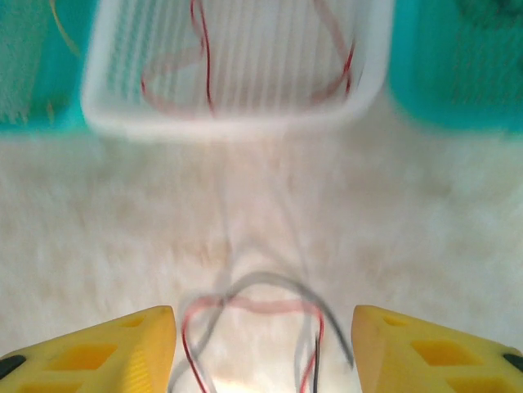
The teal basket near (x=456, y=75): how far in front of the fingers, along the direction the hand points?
22.5 cm.
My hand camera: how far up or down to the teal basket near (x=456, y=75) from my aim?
Up by 4.9 cm.
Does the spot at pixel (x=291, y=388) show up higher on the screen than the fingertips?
No.
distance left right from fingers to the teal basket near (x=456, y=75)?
Right by 16.9 cm.
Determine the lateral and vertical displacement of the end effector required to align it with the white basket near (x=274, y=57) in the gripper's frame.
Right by 1.5 cm / up by 6.0 cm.
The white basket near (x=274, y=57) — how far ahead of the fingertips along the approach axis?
30.4 cm.
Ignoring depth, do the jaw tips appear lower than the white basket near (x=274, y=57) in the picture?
Yes.
